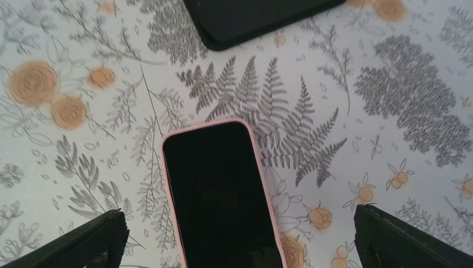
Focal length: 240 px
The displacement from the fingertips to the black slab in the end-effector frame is 1.1 cm to the right, 7.4 cm up and 16.7 cm forward.
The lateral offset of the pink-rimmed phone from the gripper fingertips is 1.7 cm to the left.
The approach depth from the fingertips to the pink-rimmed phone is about 7.5 cm.
